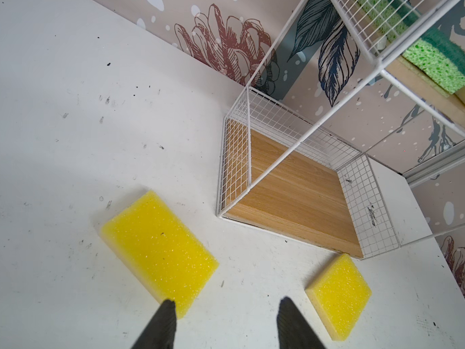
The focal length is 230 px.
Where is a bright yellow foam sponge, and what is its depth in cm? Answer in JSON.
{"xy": [147, 236], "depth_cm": 23.9}
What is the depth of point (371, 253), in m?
0.46
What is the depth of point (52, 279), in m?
0.20
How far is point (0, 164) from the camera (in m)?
0.23
